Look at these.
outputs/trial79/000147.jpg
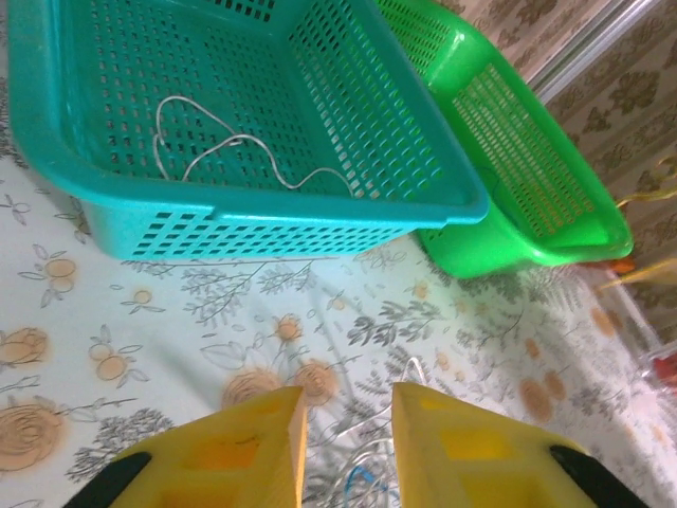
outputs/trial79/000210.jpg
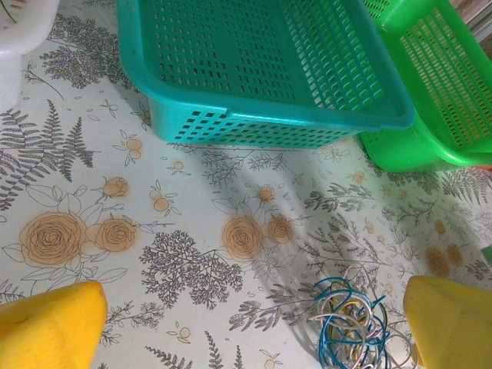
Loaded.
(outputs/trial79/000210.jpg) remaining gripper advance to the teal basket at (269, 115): 13.2 cm
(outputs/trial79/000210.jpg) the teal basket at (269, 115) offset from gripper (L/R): right 1.2 cm
